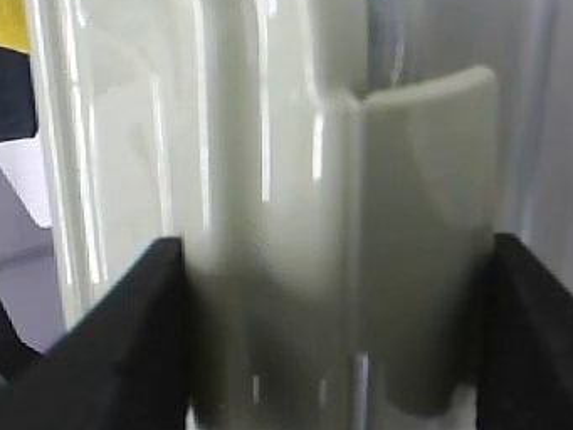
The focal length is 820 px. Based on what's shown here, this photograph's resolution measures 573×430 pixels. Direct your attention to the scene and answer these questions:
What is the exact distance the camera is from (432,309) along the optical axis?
10.0 cm

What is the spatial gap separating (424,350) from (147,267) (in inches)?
1.46

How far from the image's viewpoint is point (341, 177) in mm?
86

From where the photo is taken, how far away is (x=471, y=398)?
4.62 inches

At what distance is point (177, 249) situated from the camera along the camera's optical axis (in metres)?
0.114

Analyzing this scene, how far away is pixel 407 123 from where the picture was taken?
0.281ft

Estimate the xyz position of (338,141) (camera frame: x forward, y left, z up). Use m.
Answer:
(0.084, -0.005, 0.007)

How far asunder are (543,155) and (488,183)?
0.041 m

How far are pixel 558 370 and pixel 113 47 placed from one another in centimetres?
7.7

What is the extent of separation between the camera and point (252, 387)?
0.355ft

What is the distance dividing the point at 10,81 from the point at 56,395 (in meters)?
0.344

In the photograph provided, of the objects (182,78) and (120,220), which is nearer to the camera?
(182,78)

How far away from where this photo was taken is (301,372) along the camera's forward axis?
0.331 ft

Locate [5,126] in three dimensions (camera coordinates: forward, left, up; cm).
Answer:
(41.5, 13.8, 4.4)

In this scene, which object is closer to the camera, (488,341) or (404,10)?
(404,10)

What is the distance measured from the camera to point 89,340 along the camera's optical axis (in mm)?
93

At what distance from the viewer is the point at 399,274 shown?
94 mm

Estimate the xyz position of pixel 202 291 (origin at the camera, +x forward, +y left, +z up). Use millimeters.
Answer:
(108, 11, -10)

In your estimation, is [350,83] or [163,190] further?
[163,190]

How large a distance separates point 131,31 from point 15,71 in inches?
12.03

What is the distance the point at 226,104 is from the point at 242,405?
0.137ft
